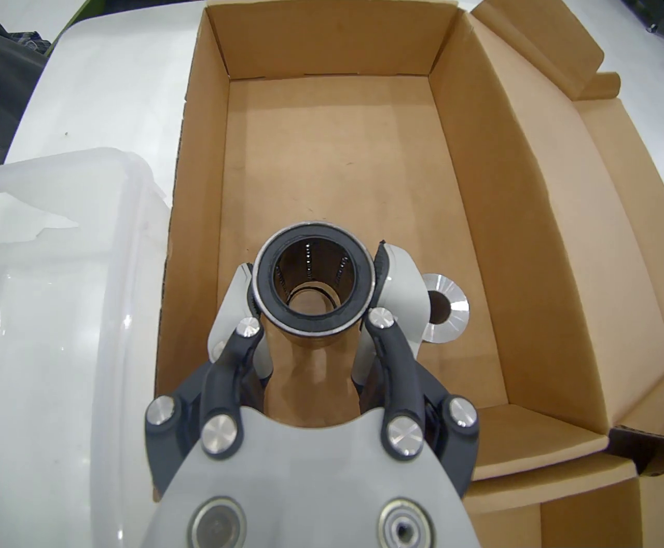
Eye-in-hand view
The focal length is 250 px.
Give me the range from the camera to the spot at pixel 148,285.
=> I'd estimate 112mm.
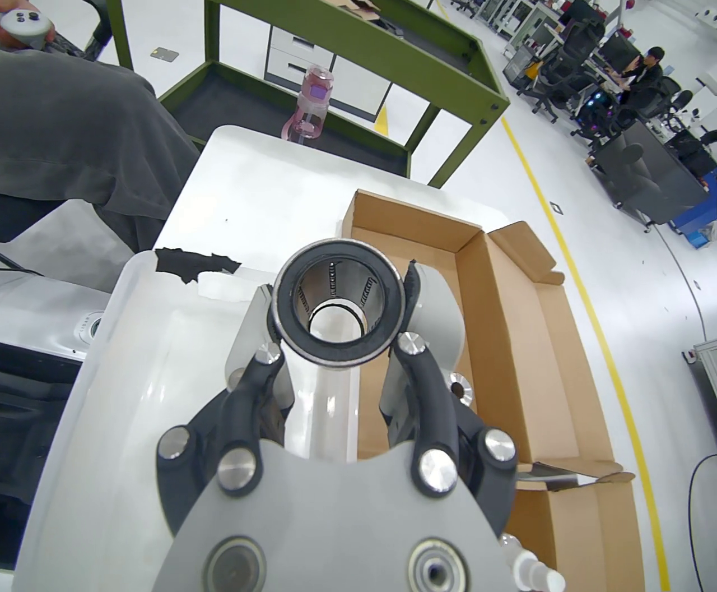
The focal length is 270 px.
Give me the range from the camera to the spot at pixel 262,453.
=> I'd estimate 61mm.
